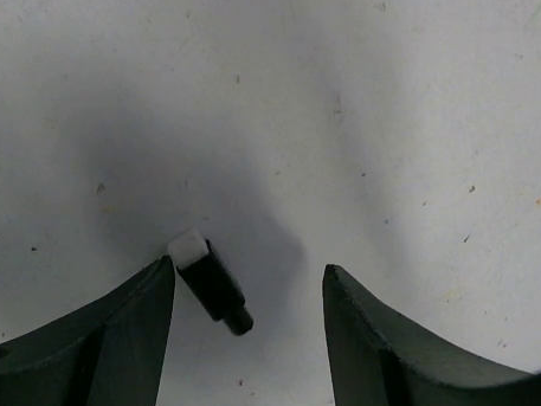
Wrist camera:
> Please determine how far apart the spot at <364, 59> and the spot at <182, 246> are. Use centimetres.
8.3 centimetres
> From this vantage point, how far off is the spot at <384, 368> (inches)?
2.9 inches
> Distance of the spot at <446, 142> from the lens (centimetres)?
17.3 centimetres
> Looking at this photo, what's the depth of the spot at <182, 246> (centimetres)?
15.3 centimetres
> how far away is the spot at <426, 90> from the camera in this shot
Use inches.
6.2 inches
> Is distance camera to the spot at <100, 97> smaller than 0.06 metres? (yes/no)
no
